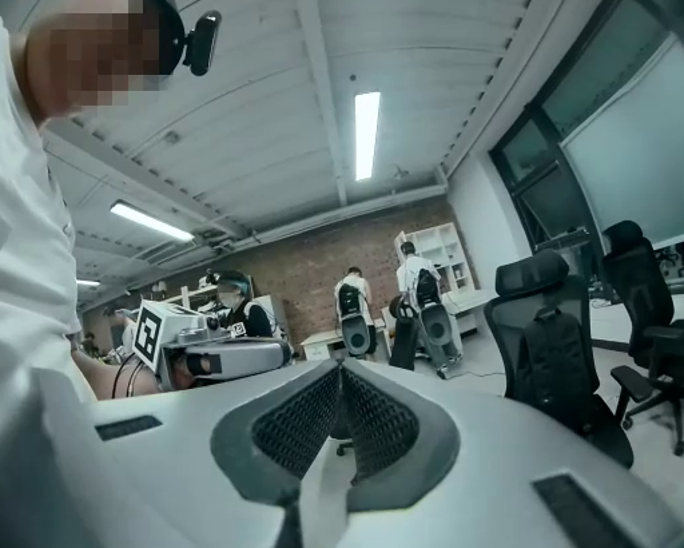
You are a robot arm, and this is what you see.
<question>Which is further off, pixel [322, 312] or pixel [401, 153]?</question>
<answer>pixel [322, 312]</answer>
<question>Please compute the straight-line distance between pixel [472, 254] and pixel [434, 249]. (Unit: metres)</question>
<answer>approximately 0.75 m</answer>
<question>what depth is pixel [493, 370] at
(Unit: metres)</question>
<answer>approximately 1.82 m</answer>
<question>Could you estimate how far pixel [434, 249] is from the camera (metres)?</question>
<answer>approximately 3.07 m</answer>
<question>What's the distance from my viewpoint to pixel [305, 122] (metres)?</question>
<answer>approximately 1.66 m</answer>
